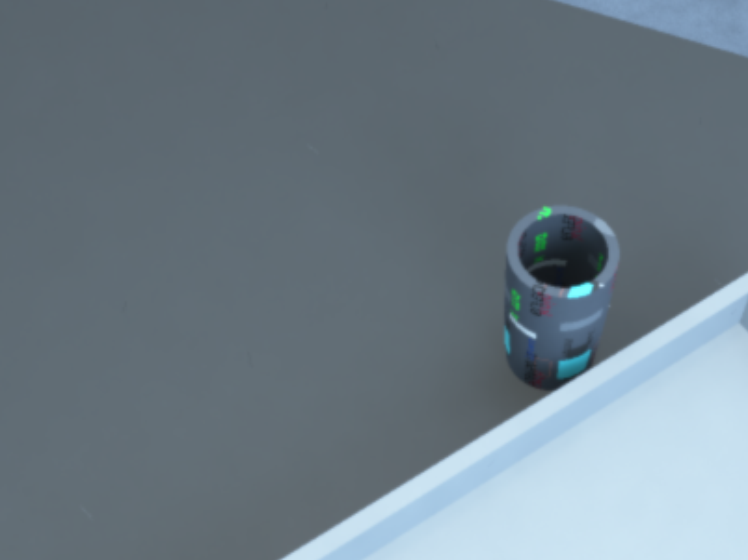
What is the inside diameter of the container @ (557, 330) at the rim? 1.1in
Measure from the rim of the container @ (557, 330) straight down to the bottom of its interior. 2.2in
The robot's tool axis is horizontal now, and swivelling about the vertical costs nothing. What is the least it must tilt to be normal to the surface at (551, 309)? 0°
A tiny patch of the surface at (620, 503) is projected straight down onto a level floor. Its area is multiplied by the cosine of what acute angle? 0°
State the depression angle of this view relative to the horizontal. 56°
